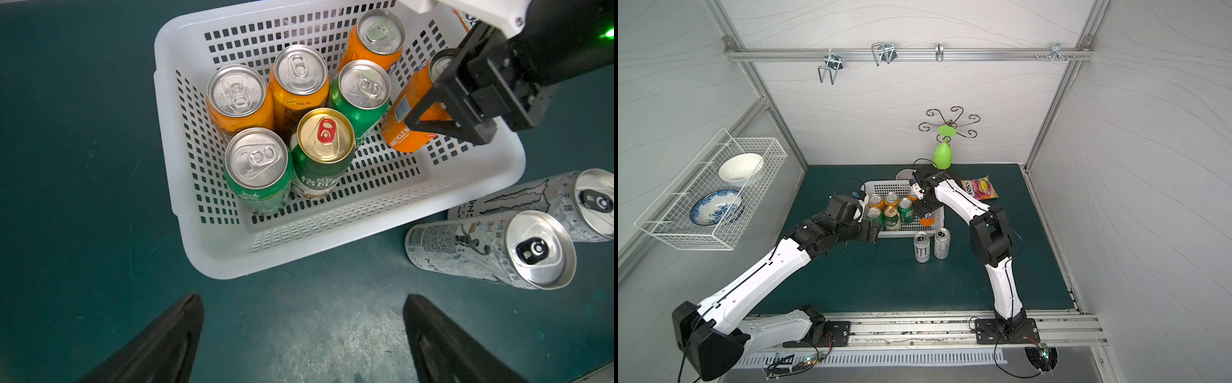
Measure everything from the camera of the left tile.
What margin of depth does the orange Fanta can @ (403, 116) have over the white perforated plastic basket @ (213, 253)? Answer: 5 cm
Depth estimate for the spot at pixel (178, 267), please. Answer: 27 cm
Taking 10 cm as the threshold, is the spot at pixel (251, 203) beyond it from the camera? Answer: yes
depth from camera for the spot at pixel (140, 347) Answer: 7 cm
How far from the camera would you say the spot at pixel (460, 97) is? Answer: 17 cm
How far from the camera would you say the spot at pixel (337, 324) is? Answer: 27 cm
